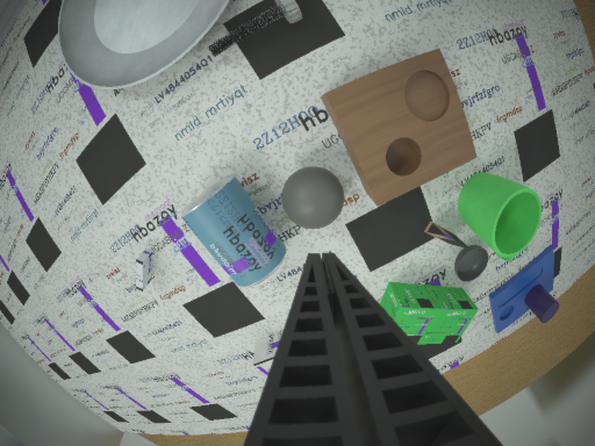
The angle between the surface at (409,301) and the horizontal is 89 deg.
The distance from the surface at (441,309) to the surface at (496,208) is 6.3 in.
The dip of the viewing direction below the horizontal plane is 66 deg.
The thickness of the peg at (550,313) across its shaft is 2.1 in.
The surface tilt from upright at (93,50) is 67 deg.
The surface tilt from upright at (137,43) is 90 deg.
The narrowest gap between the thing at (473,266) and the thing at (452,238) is 0.9 in.
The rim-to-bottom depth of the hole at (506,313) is 0.4 in.
